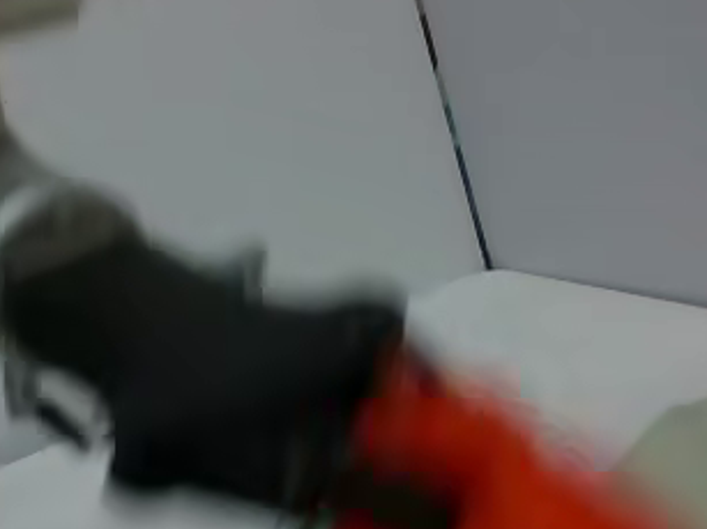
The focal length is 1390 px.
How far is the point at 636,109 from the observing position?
2.512ft

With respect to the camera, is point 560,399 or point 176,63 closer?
point 560,399

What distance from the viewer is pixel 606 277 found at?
848 mm

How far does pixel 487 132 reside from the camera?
90.9 centimetres

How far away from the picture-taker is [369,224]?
3.072 feet

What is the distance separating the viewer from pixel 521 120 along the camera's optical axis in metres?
0.869

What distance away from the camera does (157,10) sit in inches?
33.96

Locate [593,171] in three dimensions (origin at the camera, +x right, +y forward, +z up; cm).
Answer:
(13.7, 82.3, 5.3)

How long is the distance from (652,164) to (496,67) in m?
0.144

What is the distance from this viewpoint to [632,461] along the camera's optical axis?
47.4cm

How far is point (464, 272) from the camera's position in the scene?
969 mm

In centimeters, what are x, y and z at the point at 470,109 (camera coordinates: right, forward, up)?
(7.5, 91.6, 9.9)

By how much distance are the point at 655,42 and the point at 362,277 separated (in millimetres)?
279

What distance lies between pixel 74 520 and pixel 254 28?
0.336 m

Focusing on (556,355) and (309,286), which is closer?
(556,355)

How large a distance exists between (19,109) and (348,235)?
0.232 metres

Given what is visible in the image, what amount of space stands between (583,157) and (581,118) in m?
0.024

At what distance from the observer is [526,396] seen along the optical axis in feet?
2.376

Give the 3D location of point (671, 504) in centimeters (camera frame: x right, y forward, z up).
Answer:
(10.5, 46.9, -8.0)

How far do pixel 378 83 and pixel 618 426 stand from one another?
34.6 cm
